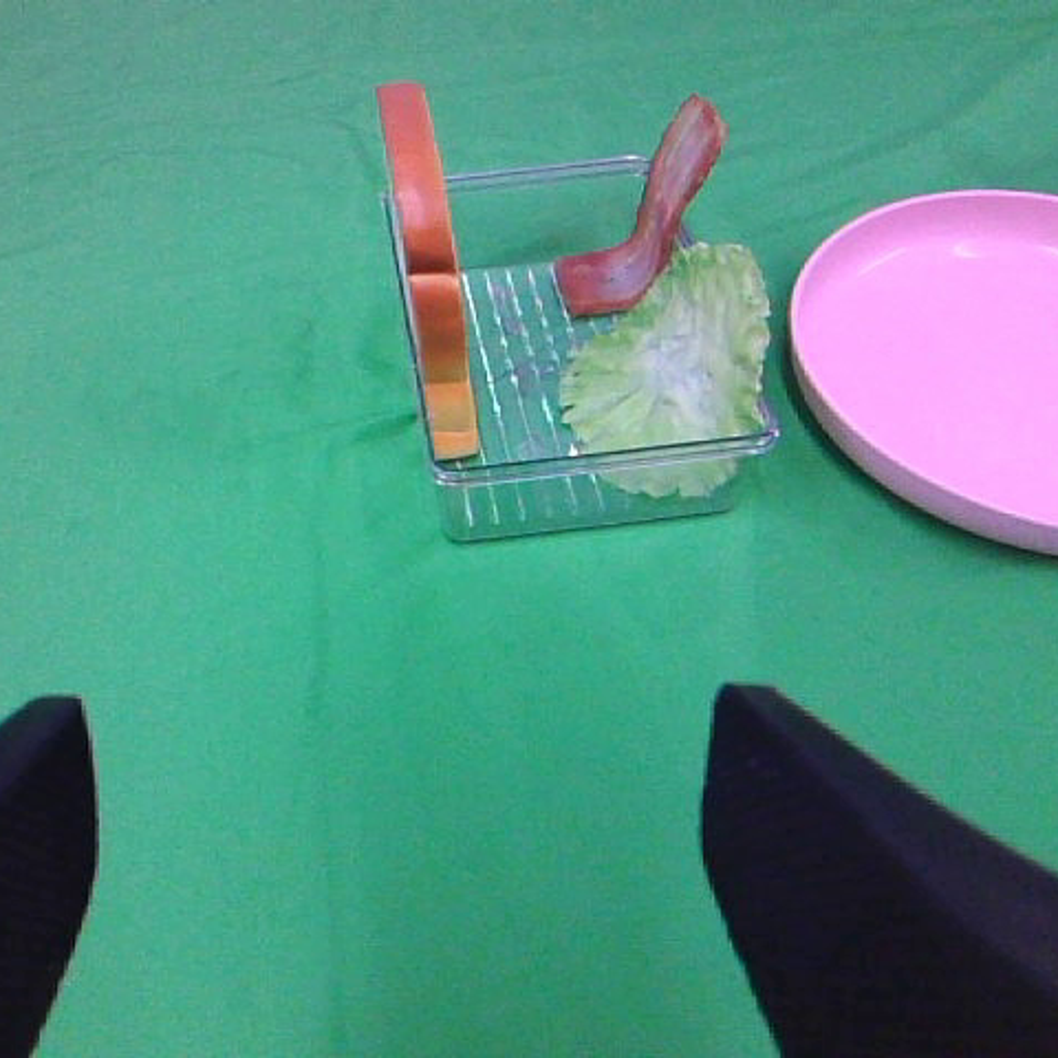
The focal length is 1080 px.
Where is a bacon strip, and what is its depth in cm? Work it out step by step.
Position in the image: (646, 221)
Opposite edges: (573, 314), (722, 123)
Size in the image = sqrt((722 - 573)^2 + (314 - 123)^2) = 242 px
True size: about 10.8 cm
Distance from the camera = focal length * true size / size in the image = 1080 * 10.8 / 242 = 48.2 cm
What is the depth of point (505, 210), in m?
0.538
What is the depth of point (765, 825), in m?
0.104
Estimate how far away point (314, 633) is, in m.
0.420
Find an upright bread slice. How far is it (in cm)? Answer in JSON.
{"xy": [426, 265], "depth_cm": 39.3}
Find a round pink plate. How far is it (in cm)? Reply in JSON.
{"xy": [962, 353], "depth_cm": 49.0}
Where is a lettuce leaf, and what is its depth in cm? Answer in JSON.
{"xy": [671, 353], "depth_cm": 47.8}
